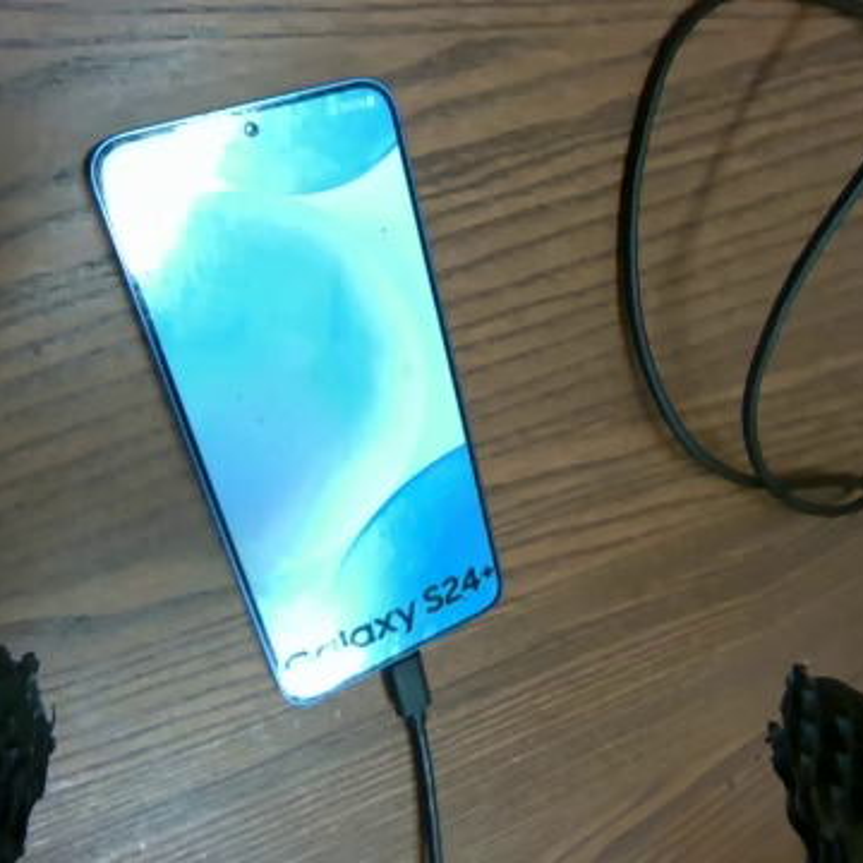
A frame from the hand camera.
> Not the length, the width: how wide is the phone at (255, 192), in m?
Looks like 0.075 meters.
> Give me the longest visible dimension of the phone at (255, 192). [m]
That's around 0.155 meters.
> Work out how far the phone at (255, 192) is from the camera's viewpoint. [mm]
Around 183 millimeters.
